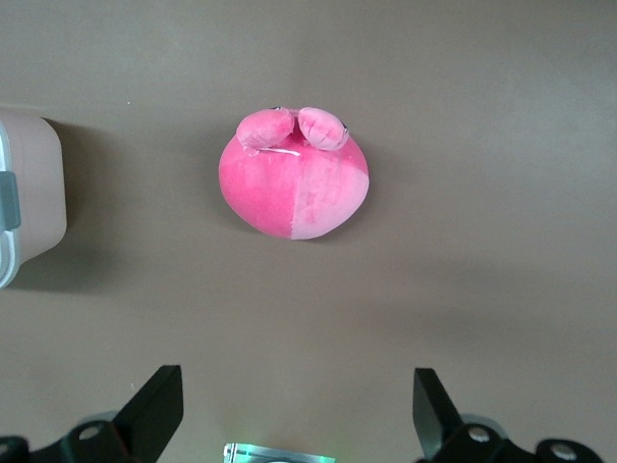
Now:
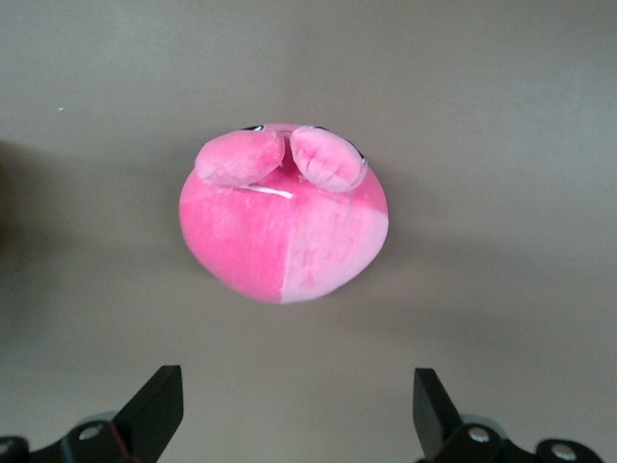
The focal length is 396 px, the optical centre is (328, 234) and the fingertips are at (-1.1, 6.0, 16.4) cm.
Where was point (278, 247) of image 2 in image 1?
[290, 190]
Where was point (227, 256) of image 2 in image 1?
[254, 199]
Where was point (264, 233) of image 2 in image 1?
[280, 180]
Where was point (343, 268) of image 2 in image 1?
[335, 210]
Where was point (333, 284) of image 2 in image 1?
[328, 223]
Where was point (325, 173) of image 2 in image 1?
[320, 136]
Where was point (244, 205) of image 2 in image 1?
[267, 162]
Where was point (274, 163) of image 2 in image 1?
[288, 130]
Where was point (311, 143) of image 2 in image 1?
[311, 116]
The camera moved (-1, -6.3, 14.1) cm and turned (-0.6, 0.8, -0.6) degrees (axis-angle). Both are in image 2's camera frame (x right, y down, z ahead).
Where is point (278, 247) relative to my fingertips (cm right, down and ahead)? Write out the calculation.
In image 1: (290, 190)
Lens distortion: small
Without the rotation = (290, 190) rotated by (0.6, -0.8, 0.6) degrees = (285, 185)
Shift in y = 185 − 247 = -62 px
Pixels from centre = 185 − 234 = -49 px
Depth = (focal length × move down − pixels from centre × move ahead) / shift = (396 × (-6.3) − (-49) × 14.1) / (-62) = (-2494.8 − (-690.9)) / (-62) = -1803.9 / (-62) = 29.1 cm
Right of the camera = (x − centre x) × depth / focal length = (278 − 328) × 29.1 / 396 = -3.7 cm
Down from the camera = (y − centre y) × depth / focal length = (247 − 234) × 29.1 / 396 = 1.0 cm
Offset = (right, down, depth) − fingertips = (-3.7, 1.0, 29.1) − (-1.1, 6.0, 16.4) = (-2.6, -5.0, 12.7) cm
Is that point where the fingertips would close? no
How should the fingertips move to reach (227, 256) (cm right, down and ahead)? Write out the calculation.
In image 1: (254, 199)
Lens distortion: small
Without the rotation = (254, 199) rotated by (0.6, -0.8, 0.6) degrees = (249, 194)
Shift in y = 194 − 256 = -62 px
Pixels from centre = 194 − 234 = -40 px
Depth = (focal length × move down − pixels from centre × move ahead) / shift = (396 × (-6.3) − (-40) × 14.1) / (-62) = (-2494.8 − (-564)) / (-62) = -1930.8 / (-62) = 31.1 cm
Right of the camera = (x − centre x) × depth / focal length = (227 − 328) × 31.1 / 396 = -7.9 cm
Down from the camera = (y − centre y) × depth / focal length = (256 − 234) × 31.1 / 396 = 1.7 cm
Offset = (right, down, depth) − fingertips = (-7.9, 1.7, 31.1) − (-1.1, 6.0, 16.4) = (-6.8, -4.3, 14.7) cm
Is that point where the fingertips would close? no
